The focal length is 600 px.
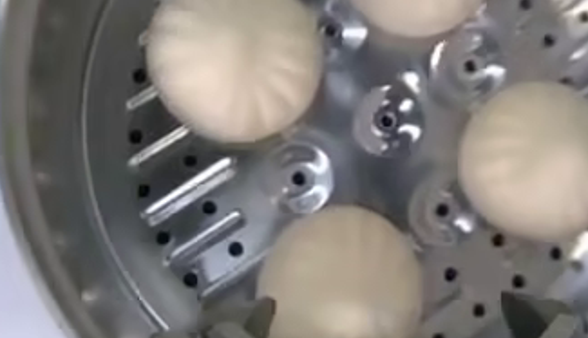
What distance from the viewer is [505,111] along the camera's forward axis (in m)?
0.254

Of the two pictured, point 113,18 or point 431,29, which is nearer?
point 431,29

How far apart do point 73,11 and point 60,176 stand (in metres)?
0.068

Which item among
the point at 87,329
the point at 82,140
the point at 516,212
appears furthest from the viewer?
the point at 82,140

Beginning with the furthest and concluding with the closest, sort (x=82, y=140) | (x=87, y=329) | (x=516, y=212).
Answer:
(x=82, y=140) → (x=516, y=212) → (x=87, y=329)

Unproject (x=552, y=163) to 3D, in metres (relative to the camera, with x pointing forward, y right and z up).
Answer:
(0.239, 0.109, 0.002)

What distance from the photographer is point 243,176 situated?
28.9 centimetres

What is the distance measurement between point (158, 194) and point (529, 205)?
0.169 m

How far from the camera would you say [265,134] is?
270 mm

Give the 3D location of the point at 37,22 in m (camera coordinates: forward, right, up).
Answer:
(0.233, -0.093, 0.053)

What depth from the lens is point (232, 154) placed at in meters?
0.290

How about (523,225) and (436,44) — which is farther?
(436,44)

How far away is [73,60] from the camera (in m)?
0.268

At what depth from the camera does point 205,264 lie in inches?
11.27

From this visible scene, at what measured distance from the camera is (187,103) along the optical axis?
0.258 meters

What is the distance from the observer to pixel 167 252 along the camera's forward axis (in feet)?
0.938

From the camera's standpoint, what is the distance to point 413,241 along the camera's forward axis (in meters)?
0.285

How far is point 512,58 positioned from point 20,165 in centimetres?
22.2

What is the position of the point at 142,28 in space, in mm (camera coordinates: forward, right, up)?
(295, -71, 66)

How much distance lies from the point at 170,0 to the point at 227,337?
147 mm

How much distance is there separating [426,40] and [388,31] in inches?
1.00

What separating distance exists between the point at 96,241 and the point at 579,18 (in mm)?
252

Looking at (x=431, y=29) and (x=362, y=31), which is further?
(x=362, y=31)
